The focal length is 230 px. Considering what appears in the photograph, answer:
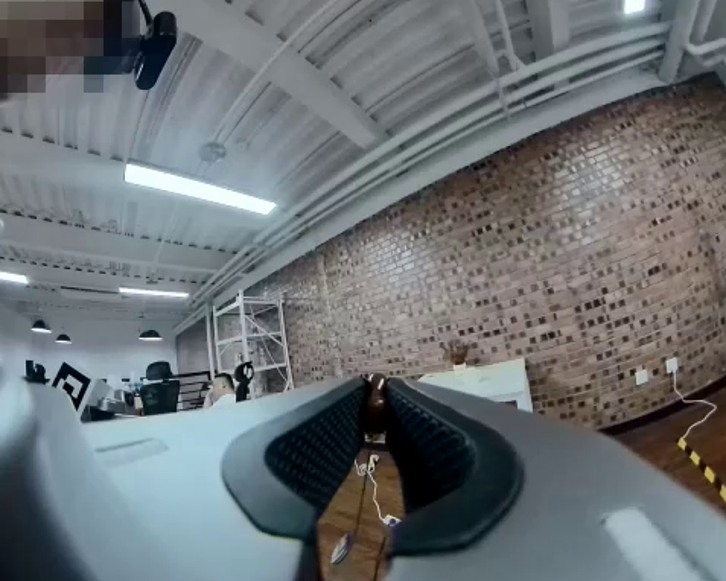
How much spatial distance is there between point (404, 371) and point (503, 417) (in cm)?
208.3

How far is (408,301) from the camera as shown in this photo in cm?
201.0

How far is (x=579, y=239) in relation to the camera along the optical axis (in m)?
1.189

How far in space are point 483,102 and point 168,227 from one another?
3897mm

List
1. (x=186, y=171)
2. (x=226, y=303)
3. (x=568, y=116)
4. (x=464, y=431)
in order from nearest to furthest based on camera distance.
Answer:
(x=464, y=431) < (x=568, y=116) < (x=186, y=171) < (x=226, y=303)

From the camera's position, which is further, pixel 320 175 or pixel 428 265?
pixel 320 175

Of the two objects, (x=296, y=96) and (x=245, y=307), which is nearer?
(x=296, y=96)

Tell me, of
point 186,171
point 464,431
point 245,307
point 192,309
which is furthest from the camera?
point 192,309

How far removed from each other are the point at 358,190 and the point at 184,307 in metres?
5.165

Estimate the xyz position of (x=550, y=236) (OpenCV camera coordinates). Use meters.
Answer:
(1.333, -0.365, 1.318)

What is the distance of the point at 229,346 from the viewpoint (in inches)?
125.49

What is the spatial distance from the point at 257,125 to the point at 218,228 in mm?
1944

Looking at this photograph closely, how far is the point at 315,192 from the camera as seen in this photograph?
2.067m

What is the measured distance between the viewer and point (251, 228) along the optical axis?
3.143 metres

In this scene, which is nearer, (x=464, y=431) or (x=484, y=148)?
(x=464, y=431)

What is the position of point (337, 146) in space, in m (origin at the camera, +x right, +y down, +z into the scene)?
(-0.269, -1.388, 1.986)

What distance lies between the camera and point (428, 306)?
74.73 inches

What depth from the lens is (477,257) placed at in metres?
1.655

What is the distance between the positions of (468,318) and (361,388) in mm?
1792

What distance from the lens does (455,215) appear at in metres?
1.764

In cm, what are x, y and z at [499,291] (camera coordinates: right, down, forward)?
(101.4, 1.9, 154.6)

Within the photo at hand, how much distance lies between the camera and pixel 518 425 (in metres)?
0.062

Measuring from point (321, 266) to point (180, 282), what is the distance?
3.816 m
